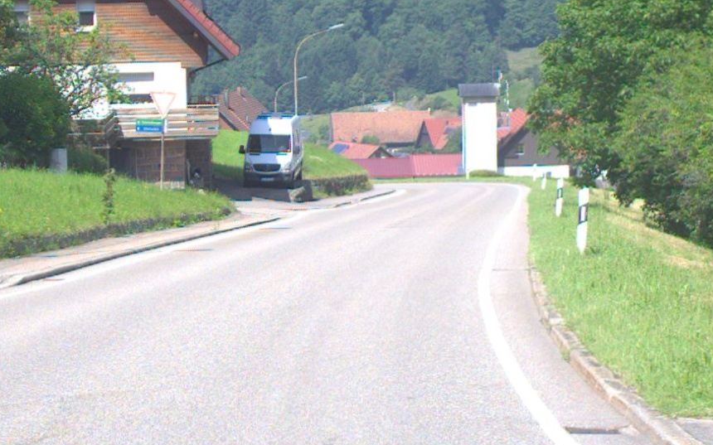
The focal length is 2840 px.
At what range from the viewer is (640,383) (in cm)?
1949

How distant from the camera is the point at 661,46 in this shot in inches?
3130

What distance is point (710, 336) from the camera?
70.6 feet

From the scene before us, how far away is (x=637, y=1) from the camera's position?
8041 centimetres

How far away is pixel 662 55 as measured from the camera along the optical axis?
79.4 meters

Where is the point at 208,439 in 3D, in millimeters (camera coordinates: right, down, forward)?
(-845, 1236, 16243)

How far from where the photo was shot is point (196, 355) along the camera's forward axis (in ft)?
75.3

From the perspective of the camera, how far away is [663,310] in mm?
24940

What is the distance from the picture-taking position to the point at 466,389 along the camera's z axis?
64.4ft

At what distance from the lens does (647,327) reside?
76.8ft
